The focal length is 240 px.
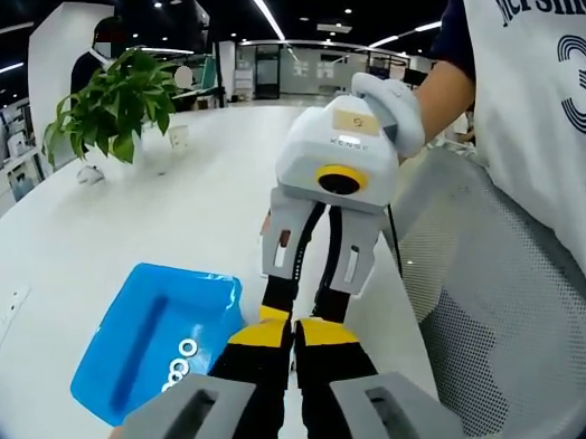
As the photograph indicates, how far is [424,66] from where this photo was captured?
4513mm

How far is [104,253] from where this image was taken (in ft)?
0.94

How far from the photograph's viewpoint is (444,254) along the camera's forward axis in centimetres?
26.5

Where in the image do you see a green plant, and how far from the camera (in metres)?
[117,101], 0.331 metres

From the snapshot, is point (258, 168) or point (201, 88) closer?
point (258, 168)

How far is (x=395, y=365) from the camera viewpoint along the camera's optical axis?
0.592ft

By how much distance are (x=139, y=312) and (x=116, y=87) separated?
450 mm

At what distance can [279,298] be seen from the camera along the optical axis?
0.16m

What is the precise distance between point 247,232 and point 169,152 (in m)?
0.53

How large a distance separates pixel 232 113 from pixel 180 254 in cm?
122.6

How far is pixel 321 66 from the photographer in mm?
5031

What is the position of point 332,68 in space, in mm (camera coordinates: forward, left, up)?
(5050, -1023, 3824)

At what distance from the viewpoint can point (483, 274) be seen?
205mm

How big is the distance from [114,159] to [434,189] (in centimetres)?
95.8

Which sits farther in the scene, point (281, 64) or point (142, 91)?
point (281, 64)

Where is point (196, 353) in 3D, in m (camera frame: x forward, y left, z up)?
(0.186, 0.092, -0.129)

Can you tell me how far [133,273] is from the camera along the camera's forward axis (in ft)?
0.66

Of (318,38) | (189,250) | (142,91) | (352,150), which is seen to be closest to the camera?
(352,150)
